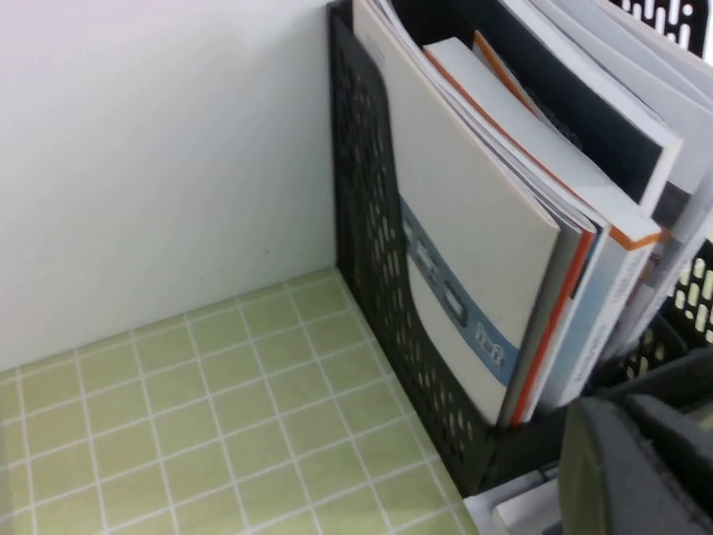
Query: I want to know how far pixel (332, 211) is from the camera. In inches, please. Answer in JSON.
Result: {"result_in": 25.2}
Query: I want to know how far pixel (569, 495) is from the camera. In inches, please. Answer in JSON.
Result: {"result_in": 4.4}
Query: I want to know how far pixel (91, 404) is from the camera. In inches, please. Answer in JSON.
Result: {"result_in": 23.4}
